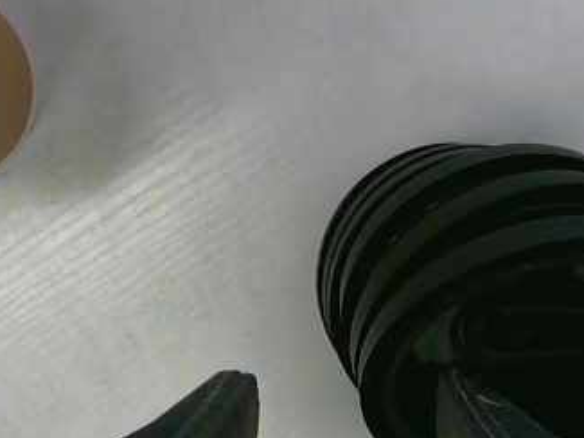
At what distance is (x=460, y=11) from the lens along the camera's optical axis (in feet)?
0.824

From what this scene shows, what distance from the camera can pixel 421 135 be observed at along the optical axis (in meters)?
0.251

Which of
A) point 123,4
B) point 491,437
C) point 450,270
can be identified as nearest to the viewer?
point 491,437

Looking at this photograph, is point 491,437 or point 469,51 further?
point 469,51

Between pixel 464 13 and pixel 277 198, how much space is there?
0.093 metres

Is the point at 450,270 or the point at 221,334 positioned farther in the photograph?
the point at 221,334

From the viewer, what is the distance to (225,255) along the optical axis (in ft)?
0.826

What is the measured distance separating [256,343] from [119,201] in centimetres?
6.9

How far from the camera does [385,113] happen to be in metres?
0.251

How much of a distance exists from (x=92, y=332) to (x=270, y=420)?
70 mm

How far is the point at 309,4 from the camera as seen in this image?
251mm

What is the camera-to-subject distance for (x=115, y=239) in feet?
0.825

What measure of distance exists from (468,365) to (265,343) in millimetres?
89

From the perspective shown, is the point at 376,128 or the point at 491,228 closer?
the point at 491,228

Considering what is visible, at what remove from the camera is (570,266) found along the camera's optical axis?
0.168 meters

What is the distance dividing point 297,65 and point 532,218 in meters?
0.115

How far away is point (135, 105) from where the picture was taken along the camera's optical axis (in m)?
0.250

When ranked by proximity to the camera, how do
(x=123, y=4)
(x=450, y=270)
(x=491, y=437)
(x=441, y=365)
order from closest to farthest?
(x=491, y=437) → (x=450, y=270) → (x=441, y=365) → (x=123, y=4)

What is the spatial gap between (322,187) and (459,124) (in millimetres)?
54

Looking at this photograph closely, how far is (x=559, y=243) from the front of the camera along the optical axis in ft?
0.502

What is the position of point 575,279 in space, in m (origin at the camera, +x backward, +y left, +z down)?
(-0.170, -0.070, 0.015)

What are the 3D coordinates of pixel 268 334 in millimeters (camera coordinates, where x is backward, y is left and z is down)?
(-252, 8, 42)

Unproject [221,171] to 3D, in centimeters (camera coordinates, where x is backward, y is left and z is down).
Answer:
(-25.1, 2.4, -1.6)
